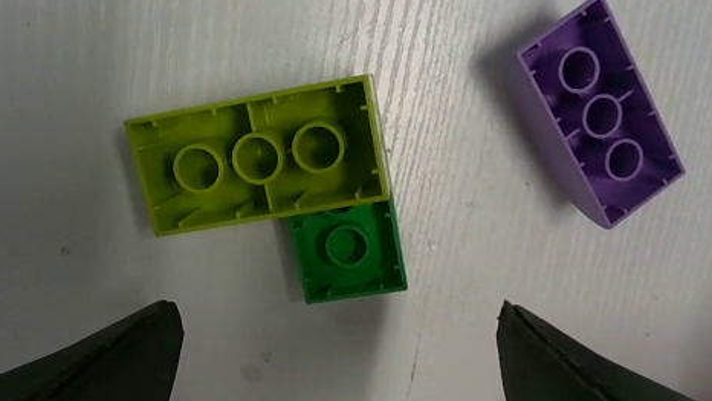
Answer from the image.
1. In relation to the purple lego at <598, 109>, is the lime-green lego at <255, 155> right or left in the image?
Left.
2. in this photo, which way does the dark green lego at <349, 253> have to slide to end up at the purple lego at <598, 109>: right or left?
Right.
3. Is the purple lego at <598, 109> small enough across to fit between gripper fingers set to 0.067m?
Yep.
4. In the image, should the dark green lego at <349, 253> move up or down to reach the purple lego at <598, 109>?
Up.
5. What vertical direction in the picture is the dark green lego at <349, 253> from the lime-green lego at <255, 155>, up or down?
Down.
